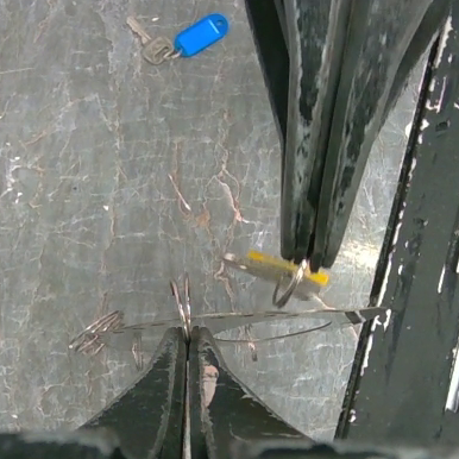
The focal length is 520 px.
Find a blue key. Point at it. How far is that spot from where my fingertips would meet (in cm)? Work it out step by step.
Where the fingertips would meet: pixel (188, 338), depth ~ 14.9 cm
Blue key: pixel (209, 29), depth ~ 42.0 cm
Forward = object depth - fingertip depth = 42.0 - 14.9 = 27.1 cm
Right of the fingertips ~ 1.4 cm
Down from the fingertips ~ -21.9 cm
Straight-line distance = sqrt(forward**2 + right**2 + down**2) = sqrt(27.1**2 + 1.4**2 + (-21.9)**2) = 34.9 cm
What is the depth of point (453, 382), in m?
0.354
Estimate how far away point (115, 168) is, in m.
0.412
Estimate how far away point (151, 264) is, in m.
0.396
